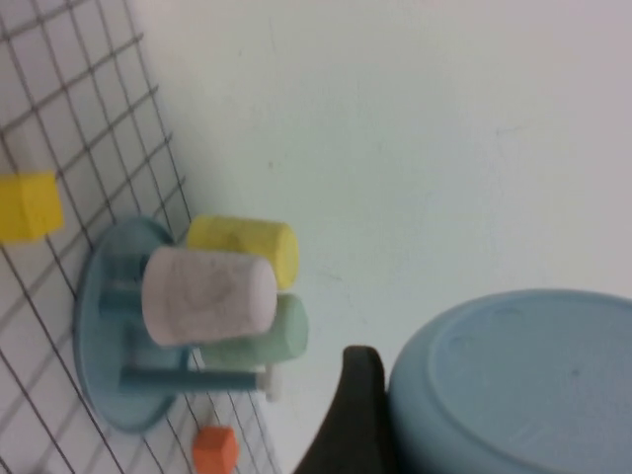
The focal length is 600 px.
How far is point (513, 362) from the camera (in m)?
0.103
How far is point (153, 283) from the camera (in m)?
0.469
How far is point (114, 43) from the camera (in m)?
0.562
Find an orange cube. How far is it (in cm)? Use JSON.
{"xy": [215, 448], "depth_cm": 66.9}
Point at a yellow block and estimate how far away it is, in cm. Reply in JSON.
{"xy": [32, 212], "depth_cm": 39.0}
